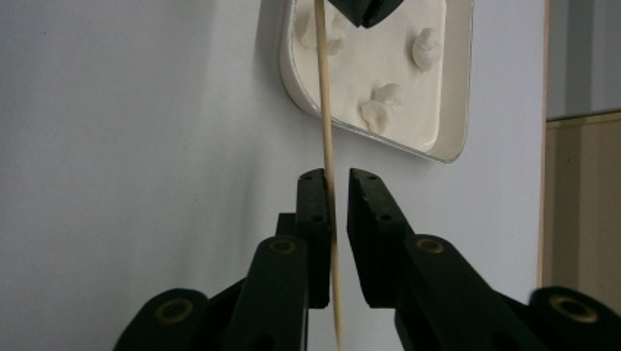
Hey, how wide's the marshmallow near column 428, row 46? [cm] About 2.0 centimeters.
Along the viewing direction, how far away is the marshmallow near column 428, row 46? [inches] About 7.6 inches.
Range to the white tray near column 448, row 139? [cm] About 21.7 centimeters.
